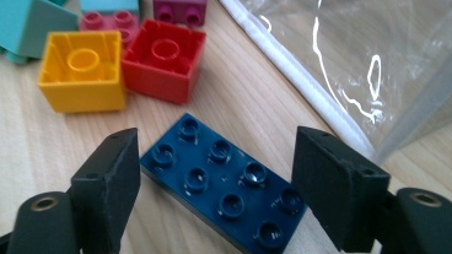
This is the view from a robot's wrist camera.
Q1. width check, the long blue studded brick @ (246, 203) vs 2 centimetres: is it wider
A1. Yes

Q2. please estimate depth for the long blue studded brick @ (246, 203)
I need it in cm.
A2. 10.2

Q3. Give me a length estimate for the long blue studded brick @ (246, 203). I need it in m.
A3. 0.059

